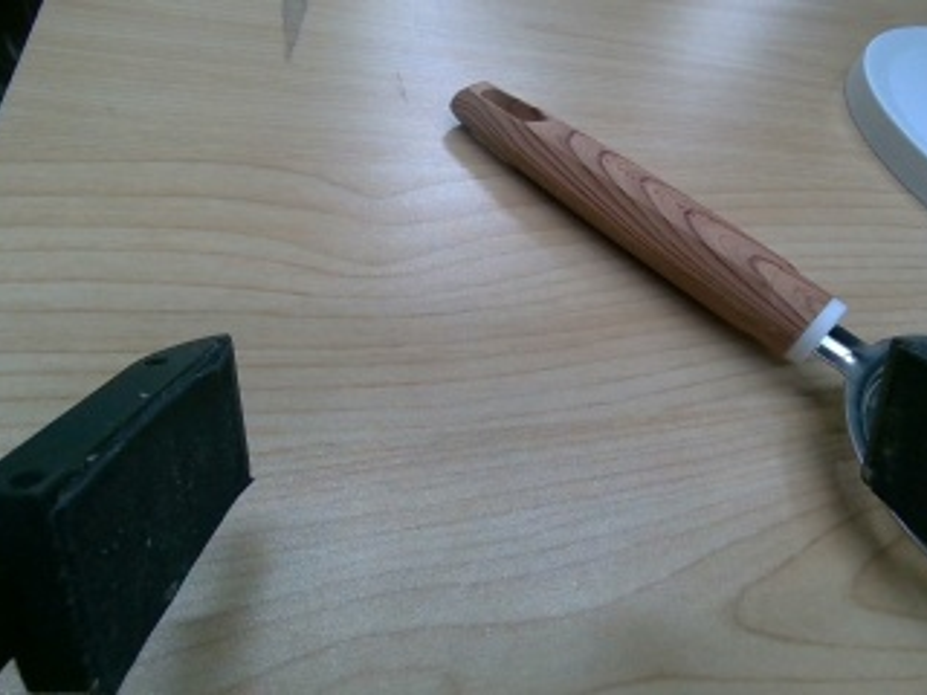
Please work out how wide the wooden handle is. Measure in mm. No need to be exact. Reply in plain English.
The real-world width of the wooden handle is close to 19 millimeters.

How much distance separates the camera from the wooden handle (mm)? No need to be exact. Reply in plain English.
From the lens, the wooden handle is about 156 millimeters away.

The wooden handle: how long (mm)? No need to be exact. Reply in plain English.
The longest side of the wooden handle is approximately 119 millimeters.

